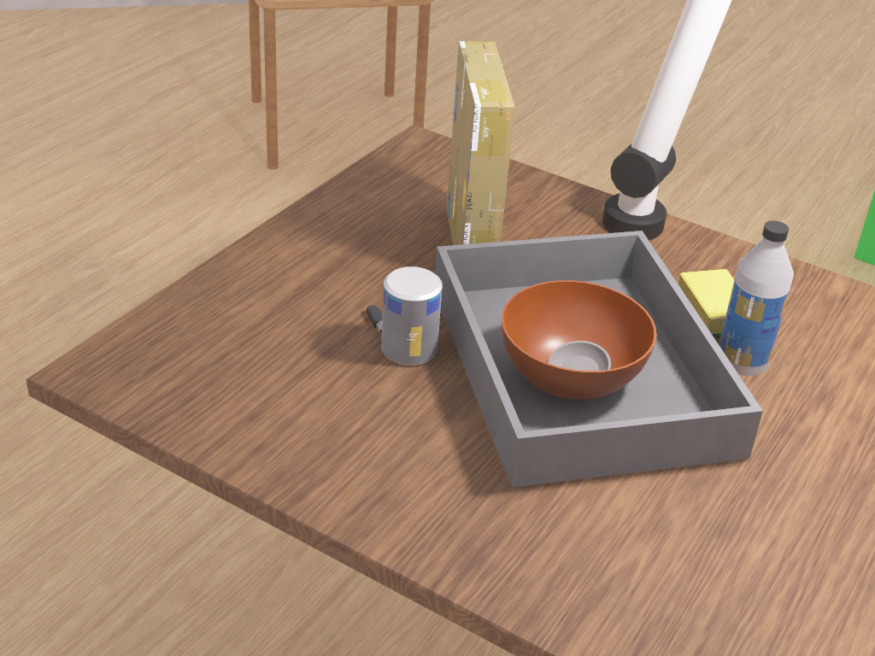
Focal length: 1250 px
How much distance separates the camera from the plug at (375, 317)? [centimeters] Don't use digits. one hundred sixty-eight centimetres
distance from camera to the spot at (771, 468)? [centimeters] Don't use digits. one hundred fifty centimetres
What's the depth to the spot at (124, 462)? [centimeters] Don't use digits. two hundred thirty-one centimetres
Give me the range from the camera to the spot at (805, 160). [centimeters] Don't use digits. three hundred forty-three centimetres
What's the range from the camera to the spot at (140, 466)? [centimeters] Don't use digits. two hundred thirty centimetres
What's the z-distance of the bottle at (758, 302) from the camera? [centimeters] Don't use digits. one hundred fifty-seven centimetres
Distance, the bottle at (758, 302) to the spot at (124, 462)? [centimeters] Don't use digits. one hundred twenty-six centimetres
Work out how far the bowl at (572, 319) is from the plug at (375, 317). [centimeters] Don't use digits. twenty-six centimetres
